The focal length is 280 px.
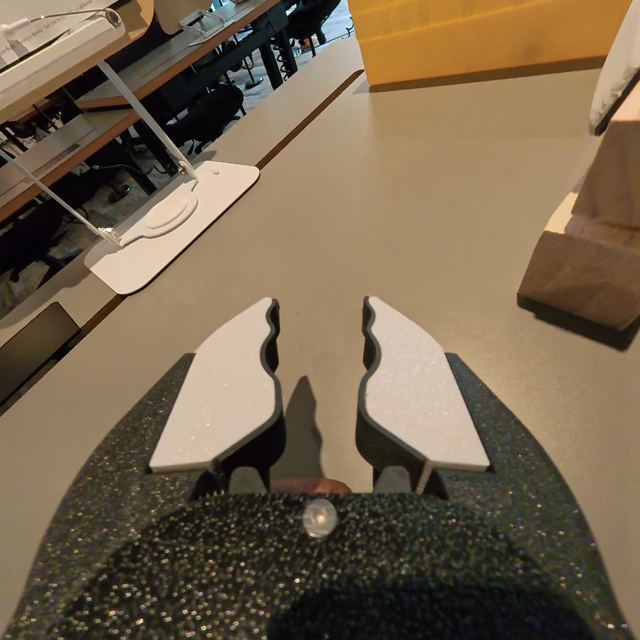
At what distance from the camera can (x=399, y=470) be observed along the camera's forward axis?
0.198ft

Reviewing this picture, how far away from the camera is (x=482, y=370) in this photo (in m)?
0.155

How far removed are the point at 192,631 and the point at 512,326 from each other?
0.184 meters

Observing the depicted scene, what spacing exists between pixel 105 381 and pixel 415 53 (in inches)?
19.45

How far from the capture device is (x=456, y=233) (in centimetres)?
21.5

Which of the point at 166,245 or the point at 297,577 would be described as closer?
the point at 297,577

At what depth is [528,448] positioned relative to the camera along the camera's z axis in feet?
0.214

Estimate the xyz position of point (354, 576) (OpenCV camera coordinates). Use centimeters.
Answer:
(0.5, 3.9, 4.3)

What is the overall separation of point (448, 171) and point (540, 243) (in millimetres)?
154

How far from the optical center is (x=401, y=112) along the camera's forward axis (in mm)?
343

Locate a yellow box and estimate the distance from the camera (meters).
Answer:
[479,31], 0.307 meters

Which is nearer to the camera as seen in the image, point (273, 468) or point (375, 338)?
point (375, 338)

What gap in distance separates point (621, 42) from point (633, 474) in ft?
0.571

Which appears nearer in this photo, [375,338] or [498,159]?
[375,338]

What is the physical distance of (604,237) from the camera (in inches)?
4.69

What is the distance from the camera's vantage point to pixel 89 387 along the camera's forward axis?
0.812 feet

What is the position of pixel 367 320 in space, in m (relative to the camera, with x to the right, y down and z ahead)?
(0.020, 0.000, 0.121)

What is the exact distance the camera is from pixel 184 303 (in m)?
0.271
